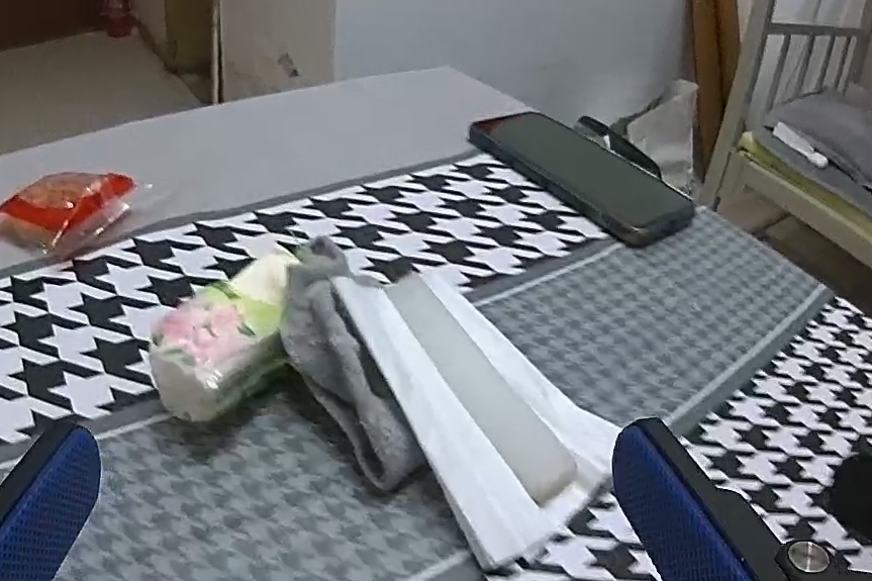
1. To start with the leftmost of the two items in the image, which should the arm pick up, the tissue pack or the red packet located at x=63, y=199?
The red packet
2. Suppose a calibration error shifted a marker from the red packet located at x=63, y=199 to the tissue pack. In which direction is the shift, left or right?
Right
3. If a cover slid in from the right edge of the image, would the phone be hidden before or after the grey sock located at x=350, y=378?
Before
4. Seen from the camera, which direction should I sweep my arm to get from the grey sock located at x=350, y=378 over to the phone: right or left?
Right
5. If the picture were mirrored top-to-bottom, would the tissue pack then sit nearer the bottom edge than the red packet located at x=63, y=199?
No
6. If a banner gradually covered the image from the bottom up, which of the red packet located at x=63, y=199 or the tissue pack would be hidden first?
The tissue pack
